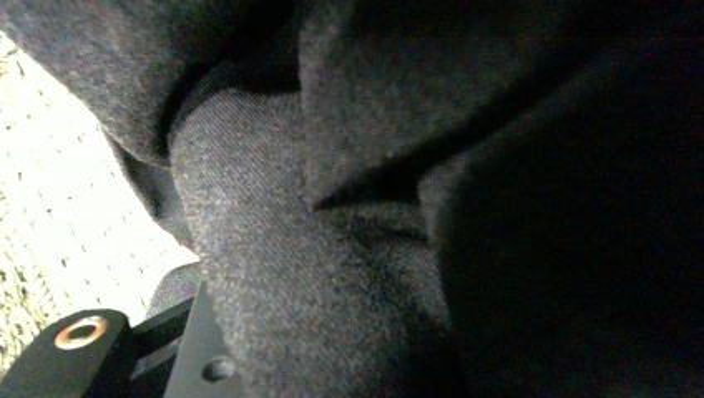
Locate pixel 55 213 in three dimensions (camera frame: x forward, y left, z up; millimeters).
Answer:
(177, 147, -7)

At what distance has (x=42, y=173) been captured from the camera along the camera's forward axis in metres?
0.182

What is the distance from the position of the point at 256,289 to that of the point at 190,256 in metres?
0.138

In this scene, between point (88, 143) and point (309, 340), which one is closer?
point (309, 340)

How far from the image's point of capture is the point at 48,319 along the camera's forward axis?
0.164 metres

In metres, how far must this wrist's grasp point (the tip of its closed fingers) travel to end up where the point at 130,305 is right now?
0.129

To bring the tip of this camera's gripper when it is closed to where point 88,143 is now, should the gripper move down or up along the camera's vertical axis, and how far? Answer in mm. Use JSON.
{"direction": "up", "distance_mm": 37}

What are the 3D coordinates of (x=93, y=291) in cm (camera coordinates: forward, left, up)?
(16.6, 12.0, -4.3)

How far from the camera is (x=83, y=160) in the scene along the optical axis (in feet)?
0.604

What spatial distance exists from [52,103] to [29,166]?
36 millimetres

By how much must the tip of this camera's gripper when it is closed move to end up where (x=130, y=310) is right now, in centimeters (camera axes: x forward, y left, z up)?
(5.0, 11.1, -4.4)

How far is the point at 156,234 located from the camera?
6.80 inches

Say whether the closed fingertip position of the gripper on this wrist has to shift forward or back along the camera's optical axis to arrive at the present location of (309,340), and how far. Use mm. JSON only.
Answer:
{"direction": "back", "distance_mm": 67}

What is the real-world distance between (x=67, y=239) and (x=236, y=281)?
0.173 meters

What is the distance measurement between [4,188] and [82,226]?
0.048m

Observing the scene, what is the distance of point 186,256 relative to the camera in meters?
0.171

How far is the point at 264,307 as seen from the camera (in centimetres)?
4.8

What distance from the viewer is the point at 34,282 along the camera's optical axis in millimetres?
168

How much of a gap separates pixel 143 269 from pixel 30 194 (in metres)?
0.073

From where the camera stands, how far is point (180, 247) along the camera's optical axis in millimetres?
172

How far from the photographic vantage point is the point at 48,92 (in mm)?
194

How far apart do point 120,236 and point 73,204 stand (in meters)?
0.031

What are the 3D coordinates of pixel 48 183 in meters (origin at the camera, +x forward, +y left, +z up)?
(0.181, 0.154, 0.008)
